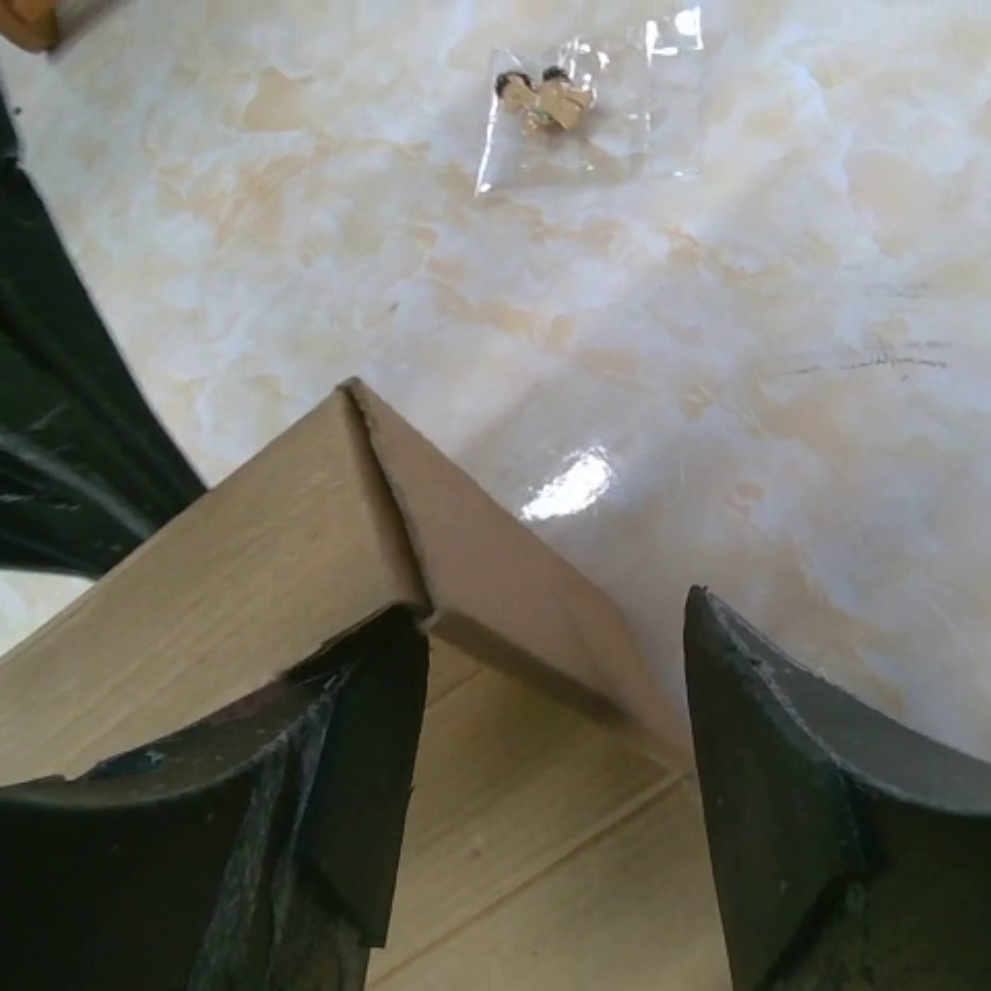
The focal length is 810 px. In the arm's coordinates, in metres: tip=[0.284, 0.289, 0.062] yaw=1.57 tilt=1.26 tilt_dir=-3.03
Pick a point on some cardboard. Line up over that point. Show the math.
Cardboard: pixel (352, 521)
Where the gripper would land: (557, 612)
Gap right in the picture ~ -0.012 m
Gap up in the picture ~ 0.002 m
Picture right, in the arm's axes = (cos(yaw), sin(yaw)) = (cos(1.57), sin(1.57)) = (0.001, 1.000)
Picture up, in the arm's axes = (-sin(yaw), cos(yaw)) = (-1.000, 0.001)
Move = gap right * picture right + gap up * picture up = -0.012 * (0.001, 1.000) + 0.002 * (-1.000, 0.001) = (-0.002, -0.012) m
Target = tip + move = (0.284, 0.289) + (-0.002, -0.012) = (0.282, 0.277) m
Distance to move = sqrt((-0.002)**2 + (-0.012)**2) = 0.012 m
Lined up before moving (within 0.02 m)? 0.012 < 0.02, so yes
